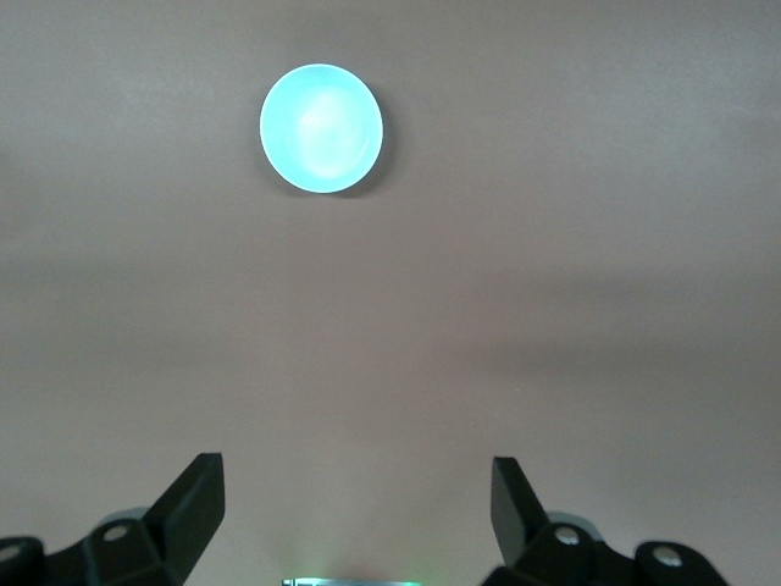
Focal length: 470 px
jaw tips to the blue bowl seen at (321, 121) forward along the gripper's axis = 0.344 m
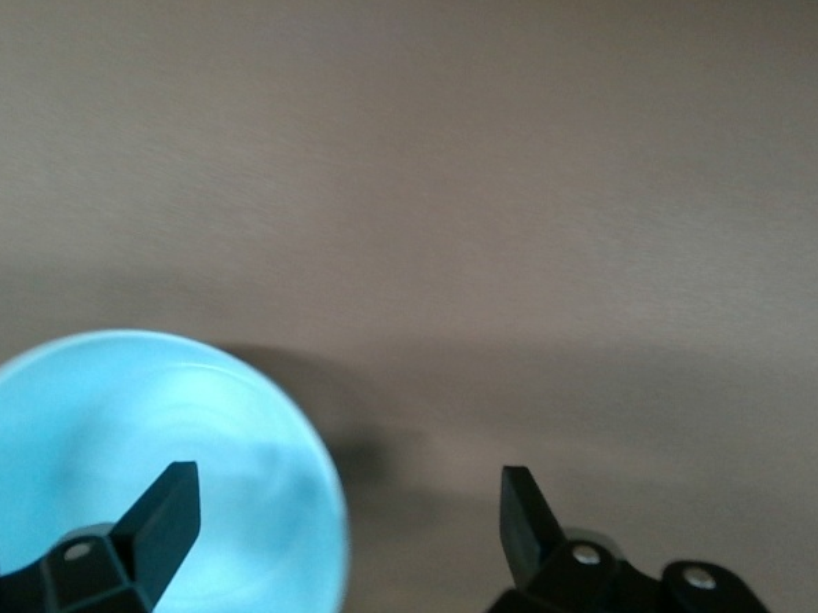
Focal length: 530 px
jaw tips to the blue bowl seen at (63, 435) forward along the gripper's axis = 0.015 m
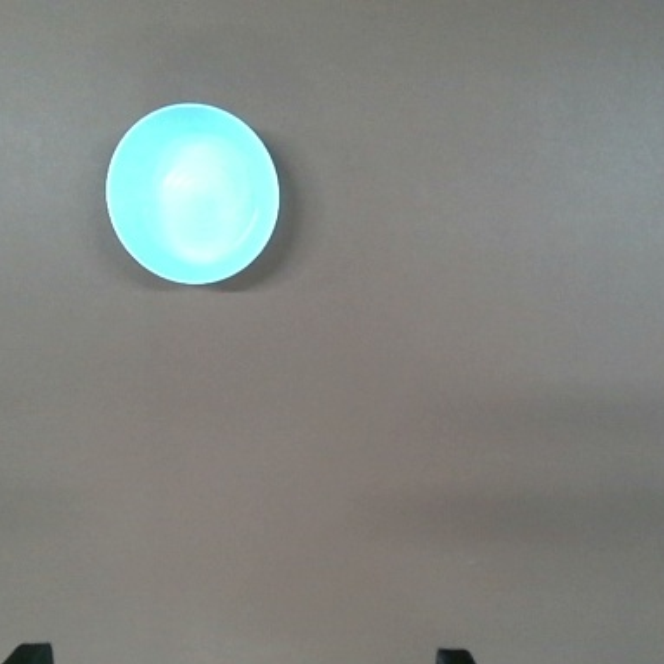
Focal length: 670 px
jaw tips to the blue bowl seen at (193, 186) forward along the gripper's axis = 0.347 m
